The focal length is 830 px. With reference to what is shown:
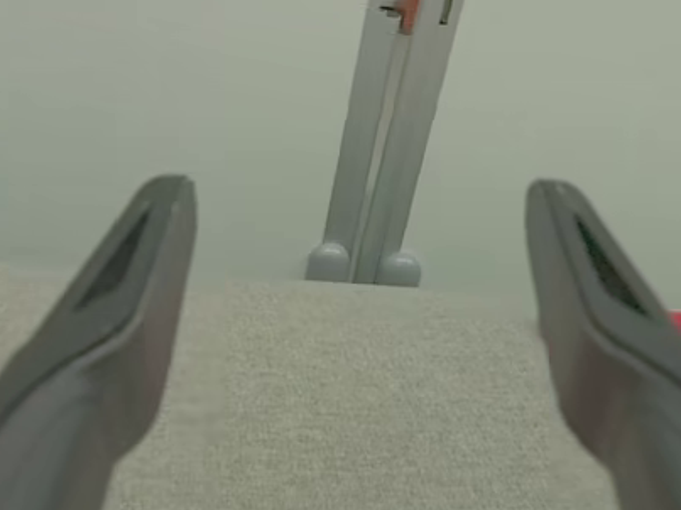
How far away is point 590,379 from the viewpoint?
0.272 ft

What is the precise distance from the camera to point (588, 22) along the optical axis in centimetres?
72.6

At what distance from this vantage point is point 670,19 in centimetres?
73.7

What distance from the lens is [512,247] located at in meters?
0.830

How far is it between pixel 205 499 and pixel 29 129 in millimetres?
479

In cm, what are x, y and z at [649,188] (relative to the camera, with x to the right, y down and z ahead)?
(30.9, -6.8, 82.2)

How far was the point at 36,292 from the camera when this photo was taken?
42.0cm

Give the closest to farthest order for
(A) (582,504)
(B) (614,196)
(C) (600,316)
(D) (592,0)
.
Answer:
(C) (600,316) → (A) (582,504) → (D) (592,0) → (B) (614,196)

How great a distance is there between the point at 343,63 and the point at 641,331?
0.655m

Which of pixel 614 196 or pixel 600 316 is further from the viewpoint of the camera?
pixel 614 196

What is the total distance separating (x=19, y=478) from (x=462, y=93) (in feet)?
2.313

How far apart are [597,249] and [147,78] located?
2.114ft

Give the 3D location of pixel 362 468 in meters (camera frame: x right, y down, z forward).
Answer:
(0.009, 0.084, 0.341)

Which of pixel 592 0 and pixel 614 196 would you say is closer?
pixel 592 0

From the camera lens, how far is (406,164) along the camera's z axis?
2.520 feet

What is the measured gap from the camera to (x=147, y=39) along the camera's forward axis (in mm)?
672

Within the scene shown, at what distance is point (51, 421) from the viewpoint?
0.073 metres

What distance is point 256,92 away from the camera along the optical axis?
71.1cm

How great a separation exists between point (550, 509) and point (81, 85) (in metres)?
0.517

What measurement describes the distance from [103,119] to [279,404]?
1.372 feet

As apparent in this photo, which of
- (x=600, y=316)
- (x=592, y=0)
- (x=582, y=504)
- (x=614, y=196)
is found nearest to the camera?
(x=600, y=316)

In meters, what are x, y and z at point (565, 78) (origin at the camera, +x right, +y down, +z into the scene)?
(0.208, -0.164, 0.749)
